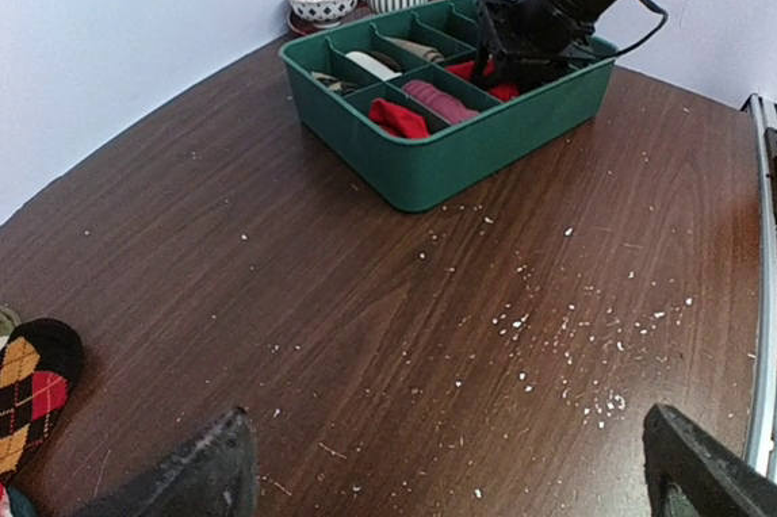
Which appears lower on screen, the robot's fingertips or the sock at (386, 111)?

the robot's fingertips

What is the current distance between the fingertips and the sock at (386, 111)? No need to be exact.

32 cm

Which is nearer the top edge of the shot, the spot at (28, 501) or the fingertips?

the fingertips

